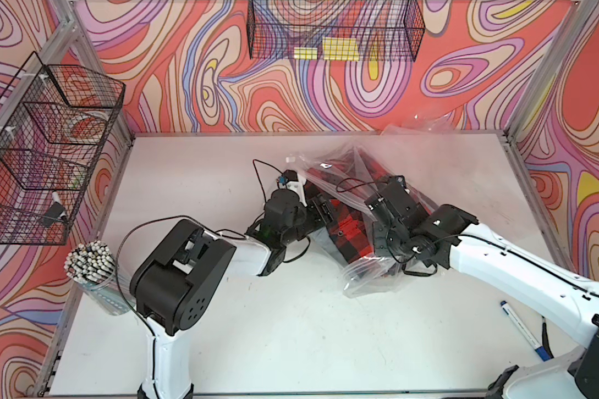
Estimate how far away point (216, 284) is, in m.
0.561
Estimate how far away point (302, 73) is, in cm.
112.4
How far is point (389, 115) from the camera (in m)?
1.223
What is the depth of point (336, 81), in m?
1.139
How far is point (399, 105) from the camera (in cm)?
119.5
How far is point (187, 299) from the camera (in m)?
0.508
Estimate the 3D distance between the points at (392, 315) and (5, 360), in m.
0.766
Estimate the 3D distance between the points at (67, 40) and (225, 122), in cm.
46.5
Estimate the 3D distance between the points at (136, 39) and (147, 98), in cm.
18.8
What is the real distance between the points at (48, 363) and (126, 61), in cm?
73.6
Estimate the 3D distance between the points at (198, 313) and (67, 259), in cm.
38.2
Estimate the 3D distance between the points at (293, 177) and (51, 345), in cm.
64.8
